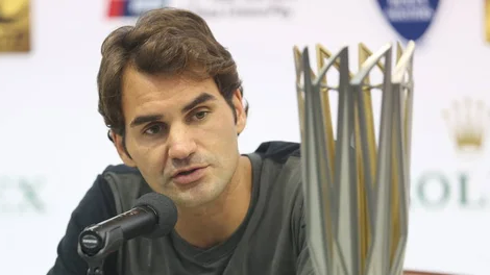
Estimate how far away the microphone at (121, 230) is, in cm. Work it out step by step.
Edges: (78, 244), (176, 206)
Actual size across the view ≈ 13.1 cm
Size in pixels = √((176 − 78)² + (244 − 206)²) = 105 px
Focal length ≈ 3610 px
Distance = focal length × actual size / size in pixels = 3610 × 13.1 / 105 = 450.4 cm
